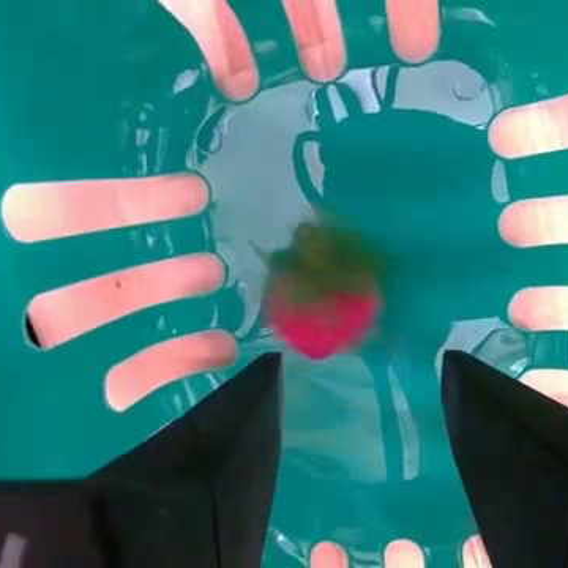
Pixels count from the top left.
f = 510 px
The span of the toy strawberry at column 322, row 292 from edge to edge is 37 mm.
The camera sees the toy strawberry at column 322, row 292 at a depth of 166 mm.
